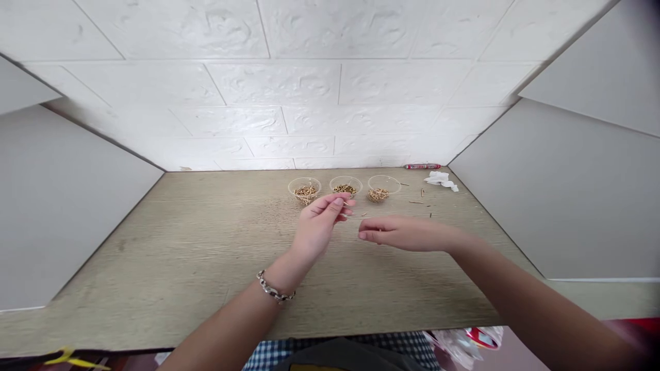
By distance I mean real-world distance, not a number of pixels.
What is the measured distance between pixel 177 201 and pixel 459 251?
1.715 ft

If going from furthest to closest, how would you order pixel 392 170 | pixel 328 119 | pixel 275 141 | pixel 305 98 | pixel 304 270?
1. pixel 392 170
2. pixel 275 141
3. pixel 328 119
4. pixel 305 98
5. pixel 304 270

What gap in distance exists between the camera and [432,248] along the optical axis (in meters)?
0.184

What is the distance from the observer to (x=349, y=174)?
0.451m

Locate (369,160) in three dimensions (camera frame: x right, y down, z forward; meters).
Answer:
(0.125, -0.094, 0.451)

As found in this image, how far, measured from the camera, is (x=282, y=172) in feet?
1.496

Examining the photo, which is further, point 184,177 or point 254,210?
point 184,177

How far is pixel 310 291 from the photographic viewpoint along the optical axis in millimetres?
248

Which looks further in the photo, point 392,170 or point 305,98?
point 392,170

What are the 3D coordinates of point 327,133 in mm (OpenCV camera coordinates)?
(7, -153, 360)

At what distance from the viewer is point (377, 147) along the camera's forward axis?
405mm

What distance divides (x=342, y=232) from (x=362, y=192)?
13.8 centimetres

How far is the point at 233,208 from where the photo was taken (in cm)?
36.1

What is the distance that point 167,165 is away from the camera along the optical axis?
0.439 metres

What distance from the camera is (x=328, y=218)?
215mm

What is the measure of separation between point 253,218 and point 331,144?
278 mm

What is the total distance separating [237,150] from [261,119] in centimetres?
12.6

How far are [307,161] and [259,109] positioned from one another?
0.187m

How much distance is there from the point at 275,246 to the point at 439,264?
11.32 inches

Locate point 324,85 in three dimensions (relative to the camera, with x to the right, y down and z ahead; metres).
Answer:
(0.001, -0.219, 0.269)

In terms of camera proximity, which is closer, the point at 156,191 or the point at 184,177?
the point at 156,191

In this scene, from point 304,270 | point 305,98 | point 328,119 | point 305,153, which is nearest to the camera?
point 304,270

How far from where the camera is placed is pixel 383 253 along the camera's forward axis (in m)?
0.289
